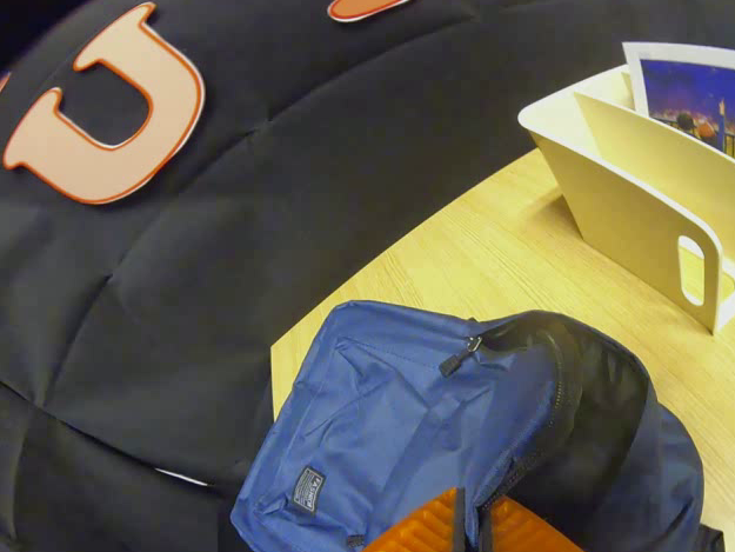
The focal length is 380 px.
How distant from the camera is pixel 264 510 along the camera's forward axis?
318mm

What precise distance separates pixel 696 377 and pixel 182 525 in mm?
785

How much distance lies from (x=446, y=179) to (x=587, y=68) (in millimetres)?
360

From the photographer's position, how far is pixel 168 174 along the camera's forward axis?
0.475 m

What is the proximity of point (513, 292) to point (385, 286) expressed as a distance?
0.211 m

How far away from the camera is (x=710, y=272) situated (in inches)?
7.93

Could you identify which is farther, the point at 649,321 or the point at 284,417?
the point at 284,417

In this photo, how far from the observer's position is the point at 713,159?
0.208m

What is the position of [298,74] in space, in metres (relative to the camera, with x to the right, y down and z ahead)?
(-0.110, -0.309, 0.436)

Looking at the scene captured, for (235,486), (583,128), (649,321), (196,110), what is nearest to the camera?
(649,321)

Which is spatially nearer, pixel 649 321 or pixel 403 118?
pixel 649 321

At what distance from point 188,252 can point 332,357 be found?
1.026 feet

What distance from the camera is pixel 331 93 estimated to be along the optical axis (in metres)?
0.466

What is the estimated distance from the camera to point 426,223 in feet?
2.043

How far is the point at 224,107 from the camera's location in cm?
43.9

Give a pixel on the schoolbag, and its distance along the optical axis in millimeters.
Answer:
[414,429], 328 millimeters

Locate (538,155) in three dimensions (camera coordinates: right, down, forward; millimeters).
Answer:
(276, -250, 579)

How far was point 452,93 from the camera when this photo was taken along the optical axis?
498 millimetres
